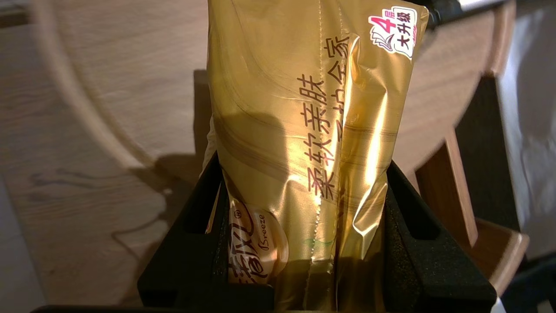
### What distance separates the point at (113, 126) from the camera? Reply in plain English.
The range from the camera to the point at (113, 126) is 224 mm.

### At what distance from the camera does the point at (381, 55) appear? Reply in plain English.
The estimated depth of the point at (381, 55) from the camera is 81 mm.

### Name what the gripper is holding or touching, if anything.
A shiny gold package.

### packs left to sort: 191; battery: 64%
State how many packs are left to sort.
191 packs.

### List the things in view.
A gold package with Chinese text, black gripper fingers, a rounded wooden surface and other wooden surfaces.

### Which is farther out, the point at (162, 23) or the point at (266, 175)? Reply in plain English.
Comparing the point at (266, 175) and the point at (162, 23), the more distant object is the point at (162, 23).

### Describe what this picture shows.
A black gripper holds a shiny gold package with Chinese writing on it, above light wooden surfaces, one of which has a rounded edge.

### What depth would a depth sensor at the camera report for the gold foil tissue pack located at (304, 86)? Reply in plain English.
The estimated depth of the gold foil tissue pack located at (304, 86) from the camera is 76 mm.

